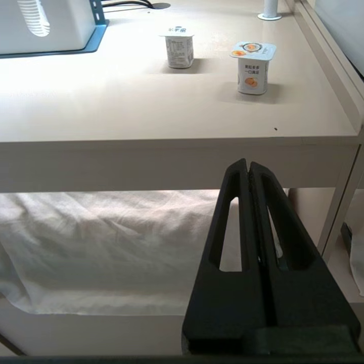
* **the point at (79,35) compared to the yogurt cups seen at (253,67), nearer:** The yogurt cups seen at (253,67).
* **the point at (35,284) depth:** 34 inches.
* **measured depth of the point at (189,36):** 22 inches.
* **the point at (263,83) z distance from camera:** 19 inches.
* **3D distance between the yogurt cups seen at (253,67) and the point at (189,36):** 6 inches.
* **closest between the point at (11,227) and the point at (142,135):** The point at (142,135).
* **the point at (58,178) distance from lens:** 20 inches.
